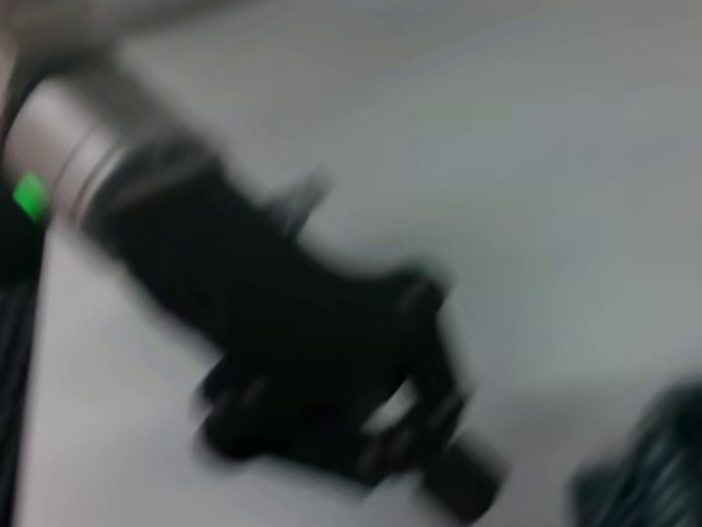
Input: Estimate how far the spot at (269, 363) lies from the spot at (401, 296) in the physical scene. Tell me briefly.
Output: approx 4.2 centimetres
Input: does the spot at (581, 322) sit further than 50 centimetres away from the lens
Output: No
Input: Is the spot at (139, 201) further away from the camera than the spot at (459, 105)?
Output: No
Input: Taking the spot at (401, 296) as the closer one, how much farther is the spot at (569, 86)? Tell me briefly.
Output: Approximately 20.8 centimetres.
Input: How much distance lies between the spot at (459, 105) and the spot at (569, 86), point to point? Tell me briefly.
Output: It's about 5.4 centimetres.
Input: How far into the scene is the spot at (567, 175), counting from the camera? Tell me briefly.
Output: It's 45.7 centimetres away.
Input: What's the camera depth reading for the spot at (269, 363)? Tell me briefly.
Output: I'd say 27.8 centimetres.
